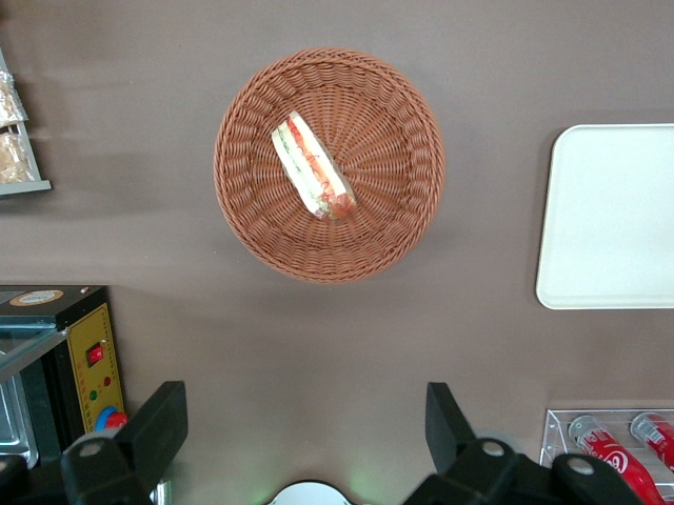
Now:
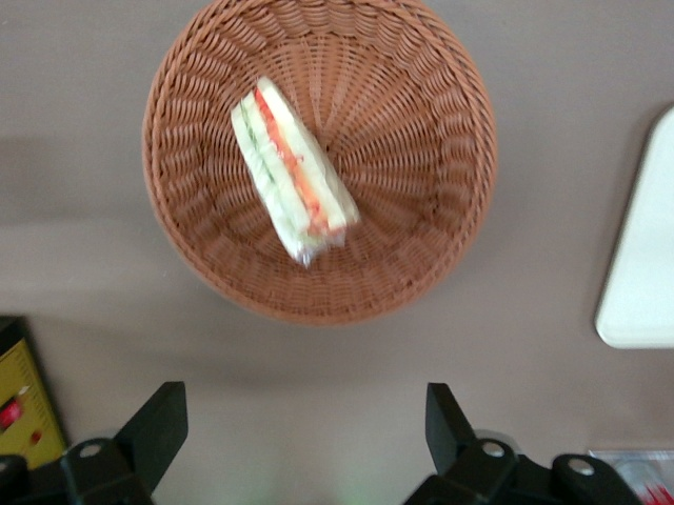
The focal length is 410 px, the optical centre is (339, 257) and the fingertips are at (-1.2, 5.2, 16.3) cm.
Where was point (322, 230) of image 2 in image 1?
[331, 196]
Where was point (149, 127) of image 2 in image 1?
[219, 141]
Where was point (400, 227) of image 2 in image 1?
[384, 214]
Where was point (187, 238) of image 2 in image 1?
[238, 217]
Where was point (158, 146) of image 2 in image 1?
[224, 153]
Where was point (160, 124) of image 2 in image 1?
[227, 139]
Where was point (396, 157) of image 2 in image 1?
[380, 164]
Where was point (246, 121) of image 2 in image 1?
[282, 137]
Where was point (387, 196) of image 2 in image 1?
[374, 191]
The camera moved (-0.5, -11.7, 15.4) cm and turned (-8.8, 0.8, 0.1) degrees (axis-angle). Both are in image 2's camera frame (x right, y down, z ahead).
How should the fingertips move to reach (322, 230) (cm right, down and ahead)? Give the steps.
In image 1: (331, 196)
Lens distortion: small
Corrected for the turn = (331, 196) rotated by (8.8, -0.8, -0.1) degrees = (325, 130)
Disparity in y = 130 - 230 = -100 px
Pixels from centre = 130 - 257 = -127 px
Depth = (focal length * move down - pixels from centre * move ahead) / disparity = (410 * (-11.7) - (-127) * 15.4) / (-100) = (-4797 - (-1955.8)) / (-100) = -2841.2 / (-100) = 28.4 cm
Right of the camera = (x - centre x) * depth / focal length = (322 - 339) * 28.4 / 410 = -1.2 cm
Down from the camera = (y - centre y) * depth / focal length = (230 - 257) * 28.4 / 410 = -1.9 cm
Offset = (right, down, depth) - fingertips = (-1.2, -1.9, 28.4) - (-1.2, 5.2, 16.3) = (0.0, -7.1, 12.1) cm
If I closed now, would that point be between the fingertips? no
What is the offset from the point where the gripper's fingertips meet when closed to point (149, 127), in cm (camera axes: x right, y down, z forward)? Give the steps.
In image 1: (219, 141)
Lens distortion: small
Corrected for the turn = (219, 141) rotated by (8.8, -0.8, -0.1) degrees = (205, 69)
Disparity in y = 69 - 127 = -58 px
Pixels from centre = 69 - 257 = -188 px
Depth = (focal length * move down - pixels from centre * move ahead) / disparity = (410 * (-11.7) - (-188) * 15.4) / (-58) = (-4797 - (-2895.2)) / (-58) = -1901.8 / (-58) = 32.8 cm
Right of the camera: about -15.4 cm
Down from the camera: about -10.5 cm
Offset = (right, down, depth) - fingertips = (-15.4, -10.5, 32.8) - (-1.2, 5.2, 16.3) = (-14.2, -15.7, 16.5) cm
If I closed now, would that point be between the fingertips? no
